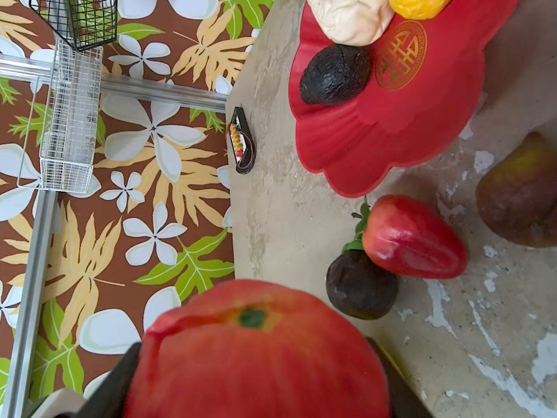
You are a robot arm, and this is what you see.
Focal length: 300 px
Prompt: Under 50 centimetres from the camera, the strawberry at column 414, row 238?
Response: Yes

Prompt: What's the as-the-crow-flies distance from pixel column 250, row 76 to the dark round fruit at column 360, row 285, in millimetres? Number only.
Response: 523

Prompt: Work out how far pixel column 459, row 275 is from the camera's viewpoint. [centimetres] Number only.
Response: 24.4

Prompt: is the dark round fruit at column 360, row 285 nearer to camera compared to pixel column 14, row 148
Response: Yes

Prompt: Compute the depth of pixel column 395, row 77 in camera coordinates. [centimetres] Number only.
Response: 30.1

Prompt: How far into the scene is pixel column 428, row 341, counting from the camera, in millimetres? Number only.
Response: 276

